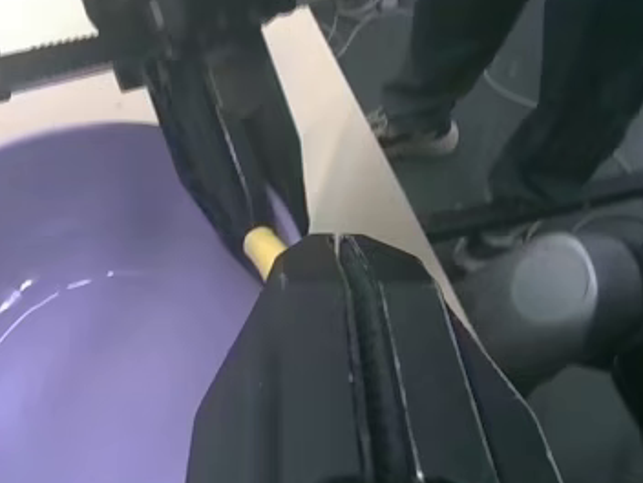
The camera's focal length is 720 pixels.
Point to a bowl. x=33, y=370
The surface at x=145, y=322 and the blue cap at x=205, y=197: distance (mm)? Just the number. No blue cap visible
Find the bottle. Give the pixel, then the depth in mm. Bottle not visible
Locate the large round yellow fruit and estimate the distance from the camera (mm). No large round yellow fruit in this image
